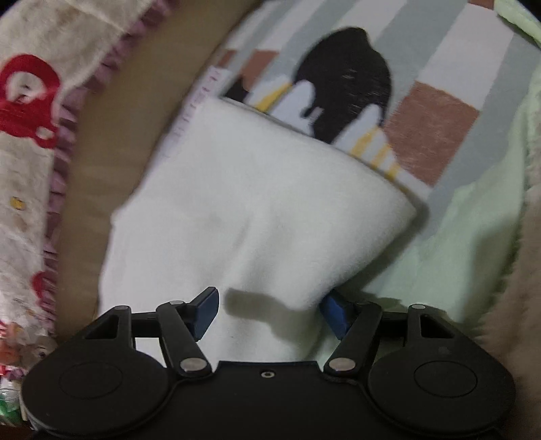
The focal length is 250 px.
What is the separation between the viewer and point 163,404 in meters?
0.042

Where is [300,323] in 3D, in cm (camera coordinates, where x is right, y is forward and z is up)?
(1.9, 13.6, -5.0)

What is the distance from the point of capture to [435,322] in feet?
0.238

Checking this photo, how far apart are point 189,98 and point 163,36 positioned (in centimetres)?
14.8

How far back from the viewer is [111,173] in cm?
47.8

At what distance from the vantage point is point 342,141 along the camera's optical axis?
17.8 centimetres

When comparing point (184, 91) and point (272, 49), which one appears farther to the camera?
point (184, 91)

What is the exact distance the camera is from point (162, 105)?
1.455ft

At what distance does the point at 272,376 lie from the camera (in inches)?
2.18

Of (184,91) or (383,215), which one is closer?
(383,215)

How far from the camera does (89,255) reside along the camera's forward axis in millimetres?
573

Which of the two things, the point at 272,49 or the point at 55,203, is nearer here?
the point at 272,49

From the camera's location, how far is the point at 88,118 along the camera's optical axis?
36.9 centimetres

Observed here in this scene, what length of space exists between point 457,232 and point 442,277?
0.027m

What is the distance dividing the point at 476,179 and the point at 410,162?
0.047m

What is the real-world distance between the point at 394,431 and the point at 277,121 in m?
0.252

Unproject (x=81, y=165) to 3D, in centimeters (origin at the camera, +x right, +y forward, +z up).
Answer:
(-40.3, 42.5, 15.1)

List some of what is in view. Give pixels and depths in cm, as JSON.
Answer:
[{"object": "patterned bedsheet", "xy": [436, 125], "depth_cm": 12.7}]
